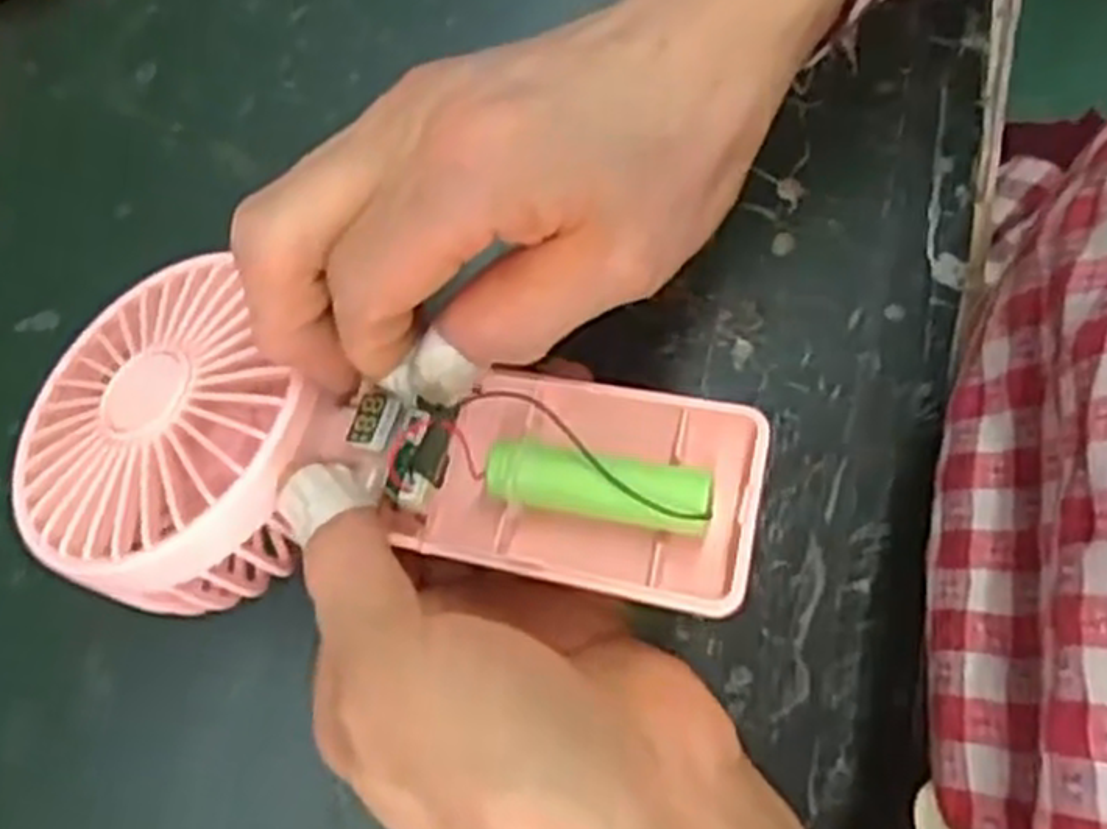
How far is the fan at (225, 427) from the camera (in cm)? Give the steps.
Opposite edges: (40, 389), (743, 596)
Actual size ≈ 17.3 cm
Size in pixels = √((743 − 40)² + (596 − 389)²) = 733 px
Focal length ≈ 1110 px
Distance = focal length × actual size ÷ size in pixels = 1110 × 17.3 ÷ 733 = 26.2 cm
